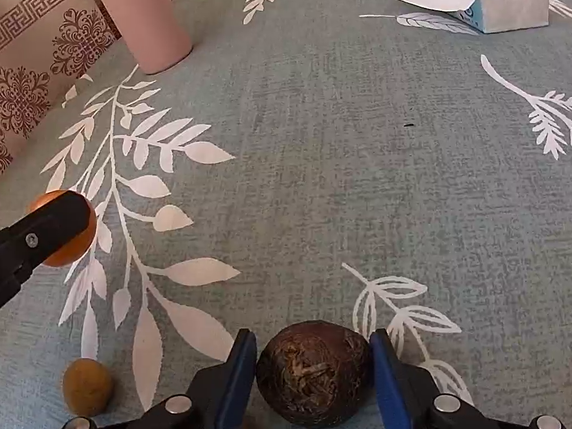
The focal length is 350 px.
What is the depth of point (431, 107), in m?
0.188
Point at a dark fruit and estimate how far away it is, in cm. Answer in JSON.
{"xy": [314, 370], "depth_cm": 10.7}
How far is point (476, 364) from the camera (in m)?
0.114
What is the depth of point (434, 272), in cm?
13.7
